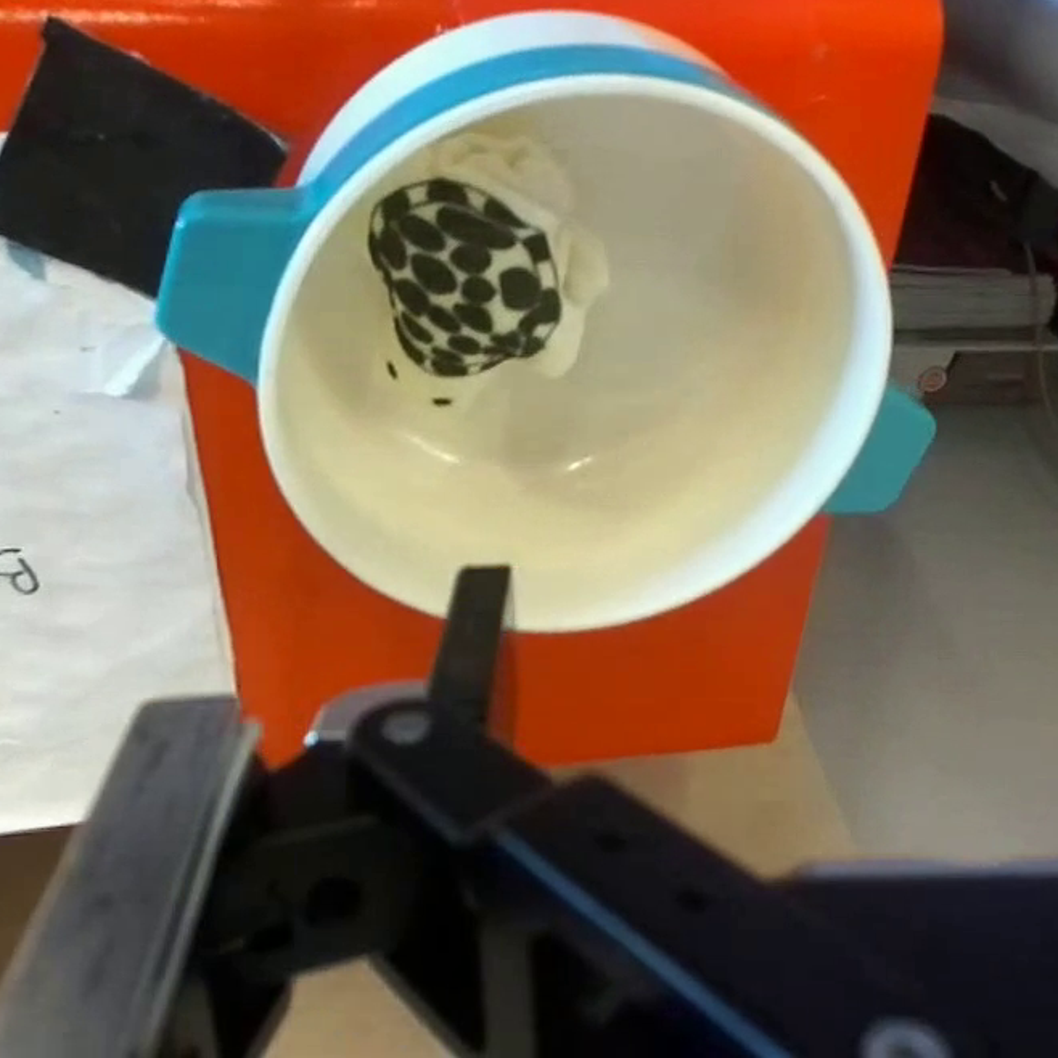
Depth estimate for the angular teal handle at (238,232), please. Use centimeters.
Its depth is about 20.4 cm.
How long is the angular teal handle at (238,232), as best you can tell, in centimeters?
Probably 3.2 cm.
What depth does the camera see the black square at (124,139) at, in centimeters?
Roughly 24.3 cm from the viewpoint.
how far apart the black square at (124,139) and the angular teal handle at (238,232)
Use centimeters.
6.1 cm or so.
